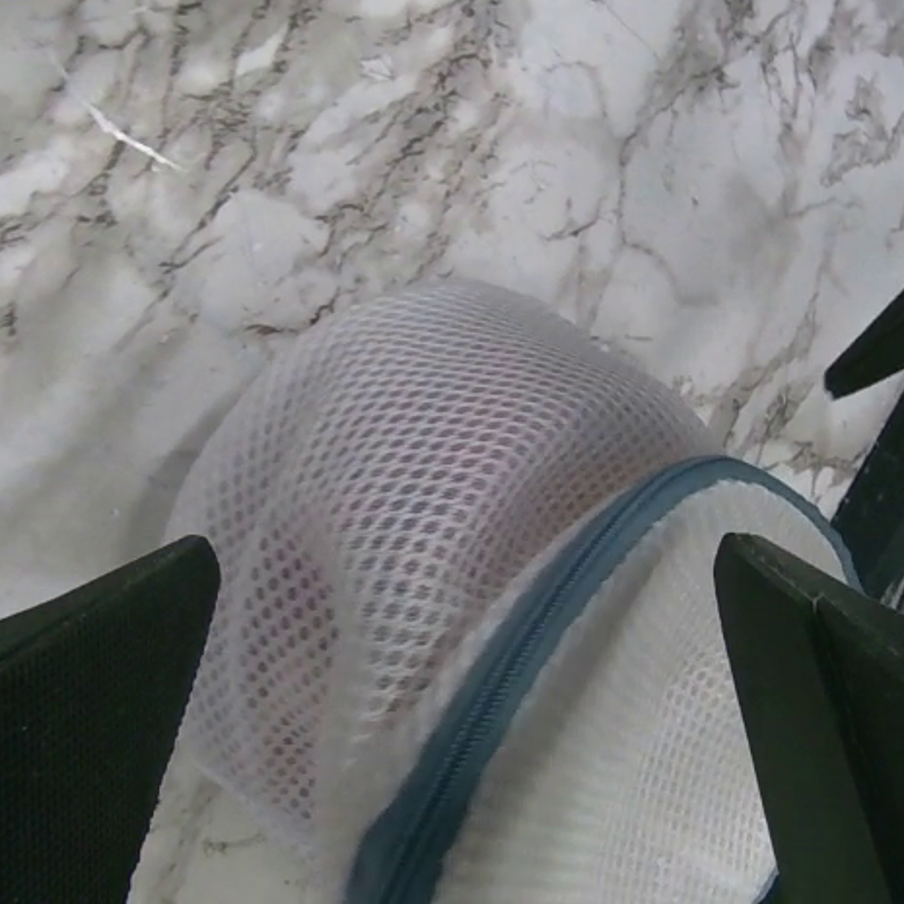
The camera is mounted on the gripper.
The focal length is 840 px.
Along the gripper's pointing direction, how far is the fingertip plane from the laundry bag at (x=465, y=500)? 0.017 metres.
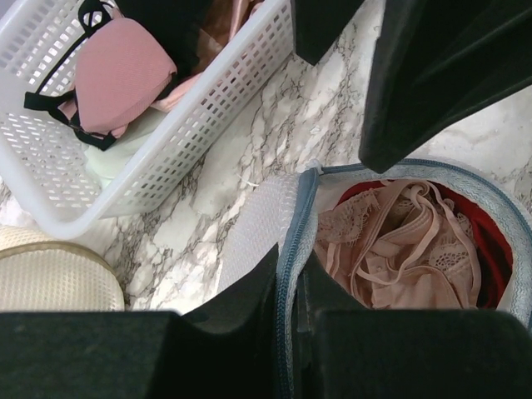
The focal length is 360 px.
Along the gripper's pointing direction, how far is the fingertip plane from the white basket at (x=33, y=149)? 0.196 metres.
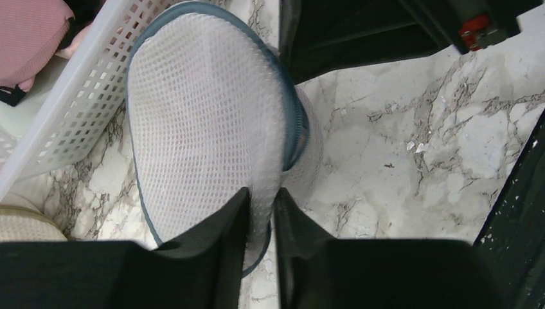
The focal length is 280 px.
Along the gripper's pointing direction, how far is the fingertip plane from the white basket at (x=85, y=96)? 0.113 metres.
